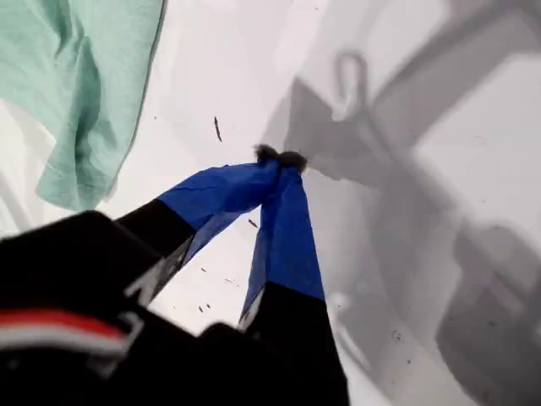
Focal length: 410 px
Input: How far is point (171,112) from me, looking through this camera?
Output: About 19.1 cm from the camera.
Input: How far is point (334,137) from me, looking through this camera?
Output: About 14.1 cm from the camera.
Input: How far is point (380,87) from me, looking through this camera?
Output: About 12.2 cm from the camera.
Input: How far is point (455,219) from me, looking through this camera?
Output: About 12.9 cm from the camera.
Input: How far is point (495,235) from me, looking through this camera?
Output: About 12.3 cm from the camera.
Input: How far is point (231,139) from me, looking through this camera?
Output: About 17.4 cm from the camera.
